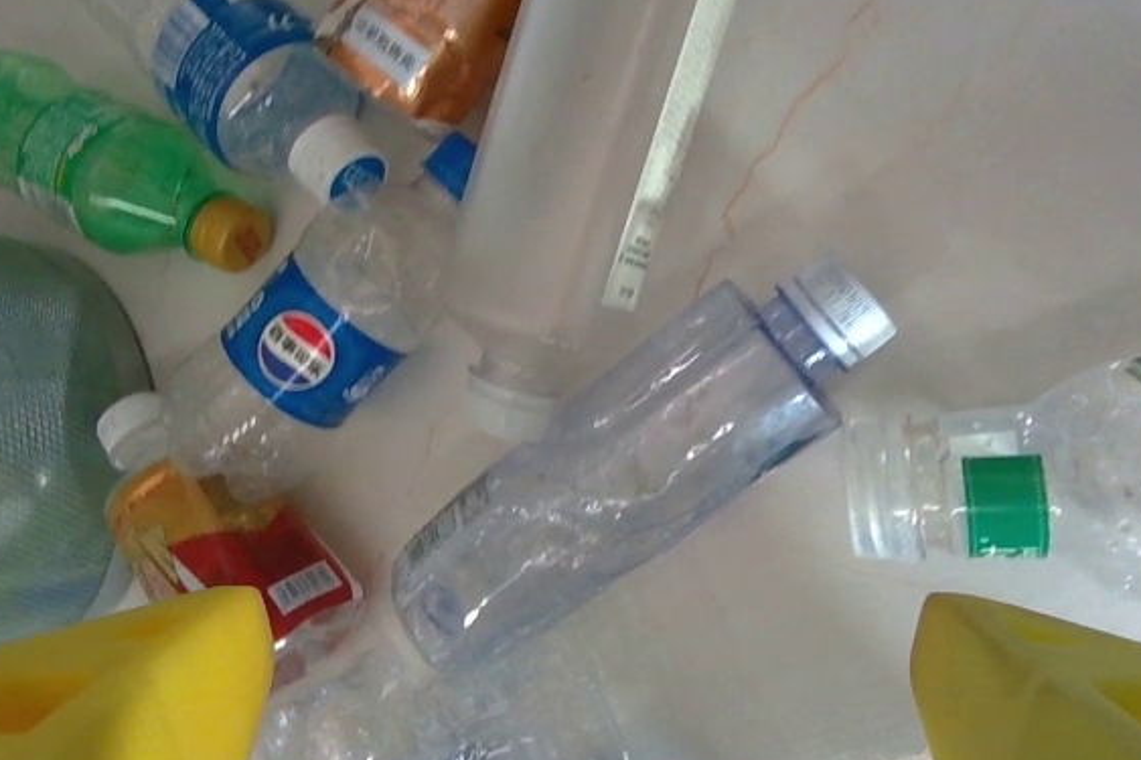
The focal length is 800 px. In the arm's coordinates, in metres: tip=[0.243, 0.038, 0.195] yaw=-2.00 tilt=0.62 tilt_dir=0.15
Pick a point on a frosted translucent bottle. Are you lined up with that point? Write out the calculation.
Frosted translucent bottle: at (718, 398)
Spot straight below the gripper: (790, 468)
Offset right in the image ≈ -0.013 m
Offset up in the image ≈ 0.025 m
Image right, in the arm's axes = (cos(yaw), sin(yaw)) = (cos(-2.00), sin(-2.00)) = (-0.416, -0.909)
Image up, in the arm's axes = (-sin(yaw), cos(yaw)) = (0.909, -0.416)
Move = offset right * image right + offset up * image up = -0.013 * (-0.416, -0.909) + 0.025 * (0.909, -0.416) = (0.028, 0.001) m
Target = tip + move = (0.243, 0.038) + (0.028, 0.001) = (0.271, 0.039) m
Distance to move = sqrt(0.028^2 + 0.001^2) = 0.028 m
Lined up (within 0.02 m)? 0.028 >= 0.02, so no
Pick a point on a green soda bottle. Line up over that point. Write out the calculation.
Green soda bottle: at (102, 165)
Spot straight below the gripper: (790, 468)
Offset right in the image ≈ -0.262 m
Offset up in the image ≈ 0.116 m
Image right, in the arm's axes = (cos(yaw), sin(yaw)) = (cos(-2.00), sin(-2.00)) = (-0.416, -0.909)
Image up, in the arm's axes = (-sin(yaw), cos(yaw)) = (0.909, -0.416)
Move = offset right * image right + offset up * image up = -0.262 * (-0.416, -0.909) + 0.116 * (0.909, -0.416) = (0.214, 0.190) m
Target = tip + move = (0.243, 0.038) + (0.214, 0.190) = (0.457, 0.228) m
Distance to move = sqrt(0.214^2 + 0.190^2) = 0.286 m
Lined up before the move (within 0.02 m)? 0.286 >= 0.02, so no
